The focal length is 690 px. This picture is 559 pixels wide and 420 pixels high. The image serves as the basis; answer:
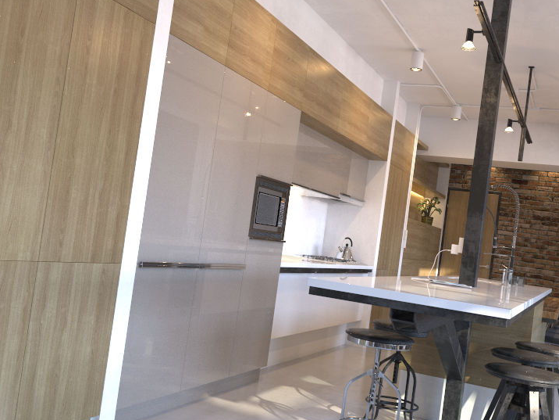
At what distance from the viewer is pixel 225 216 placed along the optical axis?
13.8 feet

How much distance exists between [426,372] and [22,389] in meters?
2.70

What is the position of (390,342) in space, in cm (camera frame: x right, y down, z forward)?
(54, 64, 338)

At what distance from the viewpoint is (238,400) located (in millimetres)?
4375

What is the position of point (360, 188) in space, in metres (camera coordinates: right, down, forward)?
(0.85, -0.22, 7.30)

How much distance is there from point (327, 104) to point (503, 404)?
123 inches

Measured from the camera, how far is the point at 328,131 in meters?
5.91

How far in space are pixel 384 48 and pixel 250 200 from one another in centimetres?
255

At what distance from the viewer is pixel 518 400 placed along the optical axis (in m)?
3.10

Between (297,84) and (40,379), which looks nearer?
(40,379)

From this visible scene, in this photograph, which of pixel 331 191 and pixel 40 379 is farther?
pixel 331 191

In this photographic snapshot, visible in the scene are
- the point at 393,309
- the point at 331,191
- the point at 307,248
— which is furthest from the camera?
the point at 307,248

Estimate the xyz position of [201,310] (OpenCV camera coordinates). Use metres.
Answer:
(-0.46, 0.58, 4.05)

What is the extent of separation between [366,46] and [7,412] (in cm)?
464

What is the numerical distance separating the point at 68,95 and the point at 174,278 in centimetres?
127

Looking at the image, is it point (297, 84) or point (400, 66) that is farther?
point (400, 66)

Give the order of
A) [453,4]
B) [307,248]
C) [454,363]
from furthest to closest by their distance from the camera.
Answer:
[307,248]
[453,4]
[454,363]

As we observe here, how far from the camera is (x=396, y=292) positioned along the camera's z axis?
2.77m

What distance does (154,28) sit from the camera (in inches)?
131

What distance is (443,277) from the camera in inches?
215

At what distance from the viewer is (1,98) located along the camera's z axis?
2.52 metres

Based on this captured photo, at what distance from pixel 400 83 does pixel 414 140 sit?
1097mm

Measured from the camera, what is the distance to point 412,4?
200 inches
